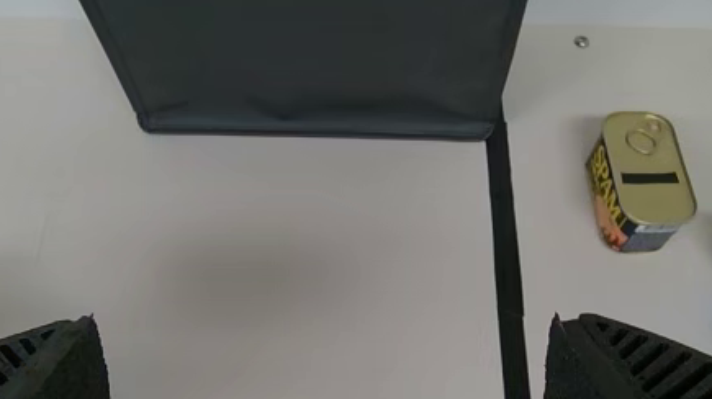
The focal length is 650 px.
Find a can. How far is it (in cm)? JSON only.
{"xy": [639, 175], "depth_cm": 47.1}
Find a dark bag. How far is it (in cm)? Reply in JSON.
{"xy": [246, 17], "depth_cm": 43.8}
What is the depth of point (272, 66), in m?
0.478
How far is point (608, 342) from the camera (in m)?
0.102
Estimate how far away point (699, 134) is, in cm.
54.8
